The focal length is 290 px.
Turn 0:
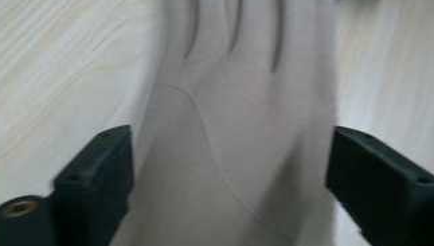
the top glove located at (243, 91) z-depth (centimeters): 15.0
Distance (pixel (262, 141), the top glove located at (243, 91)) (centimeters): 2.9
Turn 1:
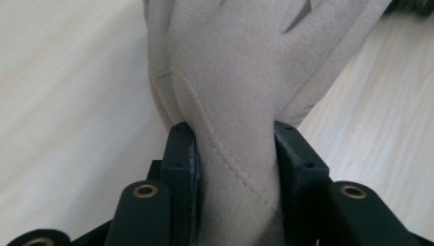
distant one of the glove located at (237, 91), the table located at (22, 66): table
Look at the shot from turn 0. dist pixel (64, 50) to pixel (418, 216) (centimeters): 16.8
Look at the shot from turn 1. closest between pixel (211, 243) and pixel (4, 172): pixel (211, 243)
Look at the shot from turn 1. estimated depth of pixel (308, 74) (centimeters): 12.6
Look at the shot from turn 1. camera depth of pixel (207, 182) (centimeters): 8.8
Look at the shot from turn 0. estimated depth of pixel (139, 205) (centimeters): 11.4
